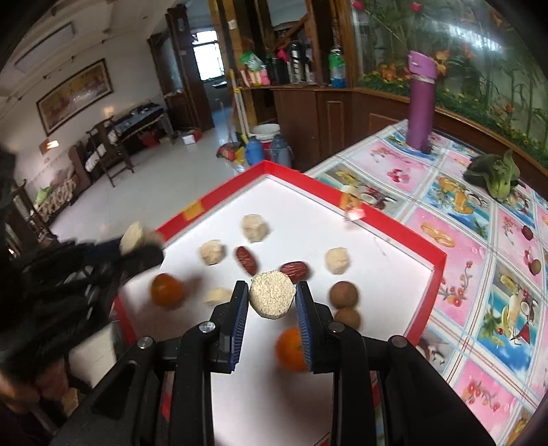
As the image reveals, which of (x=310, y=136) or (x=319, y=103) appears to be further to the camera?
(x=310, y=136)

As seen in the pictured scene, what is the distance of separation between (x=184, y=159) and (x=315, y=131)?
1.778 m

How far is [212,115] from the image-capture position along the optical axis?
330.5 centimetres

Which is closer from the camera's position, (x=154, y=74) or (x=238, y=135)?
(x=238, y=135)

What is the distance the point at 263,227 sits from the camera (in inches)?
8.59

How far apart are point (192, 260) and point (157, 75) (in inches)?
197.38

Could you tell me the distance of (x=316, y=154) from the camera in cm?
146.6

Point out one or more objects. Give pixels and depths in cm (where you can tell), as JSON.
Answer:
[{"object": "purple bottle", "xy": [421, 102], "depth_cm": 28.5}, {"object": "green leafy vegetable", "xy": [497, 175]}, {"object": "similar rice cake", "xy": [272, 299], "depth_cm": 11.2}]

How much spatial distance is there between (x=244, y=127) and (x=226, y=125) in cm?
156.0

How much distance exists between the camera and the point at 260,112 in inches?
71.28

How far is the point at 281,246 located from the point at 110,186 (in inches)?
131.21

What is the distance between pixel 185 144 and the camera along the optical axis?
2.868 metres

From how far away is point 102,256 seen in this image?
98 mm

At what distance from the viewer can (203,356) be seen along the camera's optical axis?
6.1 cm

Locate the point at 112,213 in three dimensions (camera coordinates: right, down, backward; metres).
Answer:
(-1.748, -0.199, -1.833)

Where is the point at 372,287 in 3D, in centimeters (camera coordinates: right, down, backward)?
(9.1, 5.0, -17.1)

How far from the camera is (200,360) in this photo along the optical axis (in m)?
0.058

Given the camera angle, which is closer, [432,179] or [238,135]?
[432,179]
